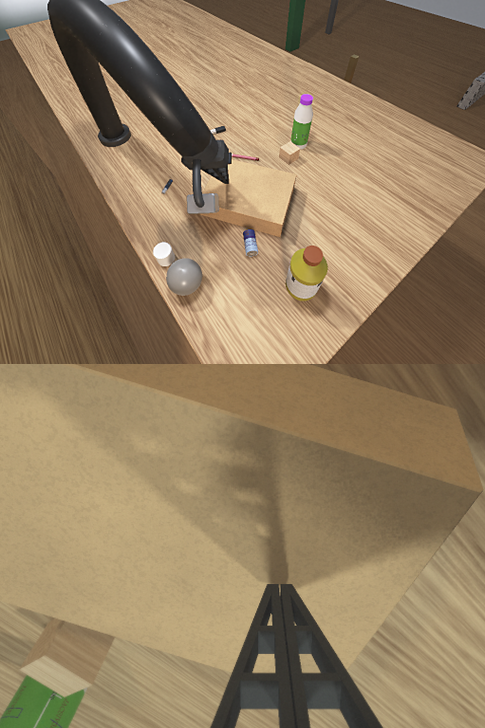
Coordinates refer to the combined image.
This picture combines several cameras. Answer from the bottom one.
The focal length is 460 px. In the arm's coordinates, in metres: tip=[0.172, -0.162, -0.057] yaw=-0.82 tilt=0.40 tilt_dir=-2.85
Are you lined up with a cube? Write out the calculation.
Cube: pixel (67, 656)
Going straight down, the gripper lands at: (281, 582)
Gap right in the picture: about -0.141 m
Gap up in the picture: about -0.129 m
Picture right, in the arm's axes = (cos(yaw), sin(yaw)) = (cos(-0.82), sin(-0.82)) = (0.682, -0.731)
Picture up, in the arm's axes = (-sin(yaw), cos(yaw)) = (0.731, 0.682)
Move = gap right * picture right + gap up * picture up = -0.141 * (0.682, -0.731) + (-0.129) * (0.731, 0.682) = (-0.190, 0.015) m
Goal = tip + move = (0.172, -0.162) + (-0.190, 0.015) = (-0.018, -0.147) m
Length of the move = sqrt((-0.190)^2 + 0.015^2) = 0.191 m
Lined up (within 0.02 m)? 0.191 >= 0.02, so no
